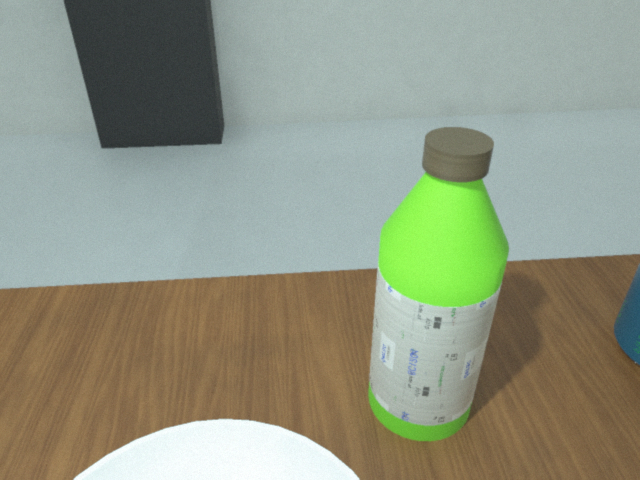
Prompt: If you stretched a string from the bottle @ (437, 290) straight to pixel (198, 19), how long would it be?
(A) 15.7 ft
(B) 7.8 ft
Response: B

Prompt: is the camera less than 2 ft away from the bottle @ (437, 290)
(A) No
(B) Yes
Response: B

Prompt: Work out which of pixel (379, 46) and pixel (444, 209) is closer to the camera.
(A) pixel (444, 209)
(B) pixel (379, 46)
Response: A

